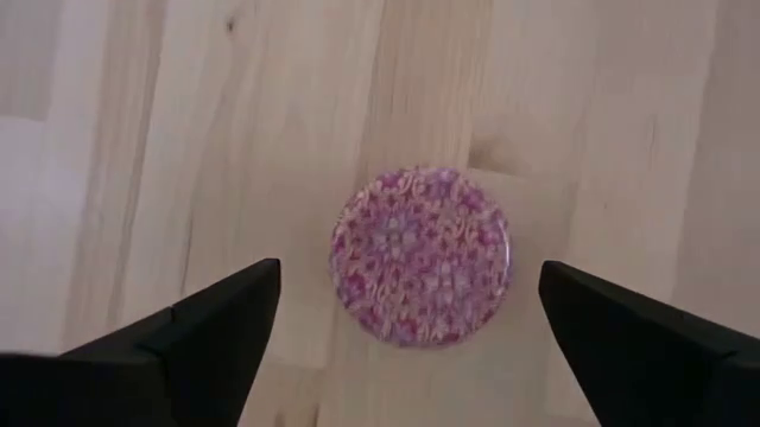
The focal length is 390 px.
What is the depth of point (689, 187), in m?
0.16
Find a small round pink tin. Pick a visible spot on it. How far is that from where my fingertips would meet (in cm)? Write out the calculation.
Where the fingertips would meet: at (415, 278), depth: about 10.9 cm
Small round pink tin: at (423, 256), depth: about 12.3 cm
Forward = object depth - fingertip depth = 12.3 - 10.9 = 1.4 cm
Right of the fingertips: about 0.4 cm
Down from the fingertips: about -0.5 cm
Total distance = sqrt(forward^2 + right^2 + down^2) = sqrt(1.4^2 + 0.4^2 + (-0.5)^2) = 1.5 cm
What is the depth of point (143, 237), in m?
0.17
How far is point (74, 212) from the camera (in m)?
0.17
